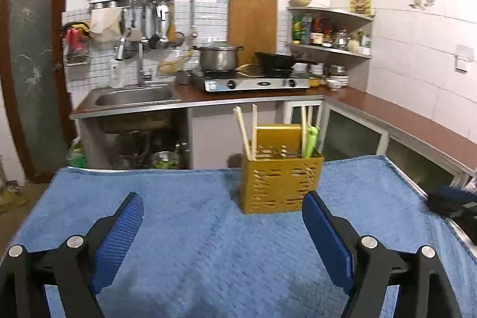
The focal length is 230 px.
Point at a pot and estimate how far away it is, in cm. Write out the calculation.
Position in the image: (218, 56)
Edges: (218, 41), (219, 70)
Span in the image = √((219 - 218)² + (70 - 41)²) = 29 px
Real span ≈ 17.3 cm
Distance from the camera = focal length · real span / span in the image = 230 · 17.3 / 29 = 137.2 cm
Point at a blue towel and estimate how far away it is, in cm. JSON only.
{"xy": [222, 294], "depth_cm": 28.4}
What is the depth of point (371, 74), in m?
1.58
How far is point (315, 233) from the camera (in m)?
0.09
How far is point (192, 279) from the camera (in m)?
0.31
